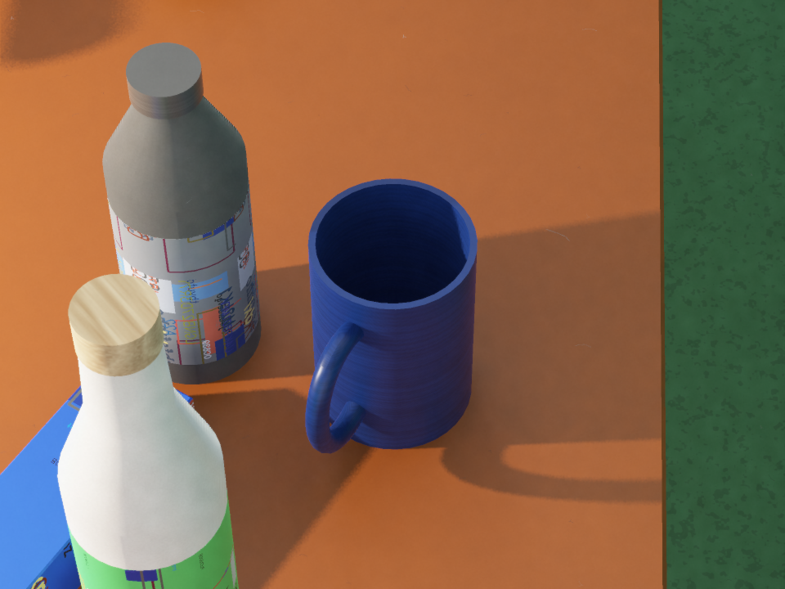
Question: Measure how far the bottle located at (185, 214) and the mug located at (390, 344) are from each other. [centimetres] Round it.
Answer: Roughly 10 centimeters

Question: The point at (679, 435) to the point at (445, 548), how far, in centimetres? Round it.
Answer: Roughly 101 centimeters

Question: Please tell me the depth of the bottle located at (185, 214) as seen from the camera. [centimetres] Round it.
Answer: Roughly 90 centimeters

Question: From where this photo was taken, how far away is the point at (257, 177), in centimetres? Round it.
Answer: Roughly 107 centimeters

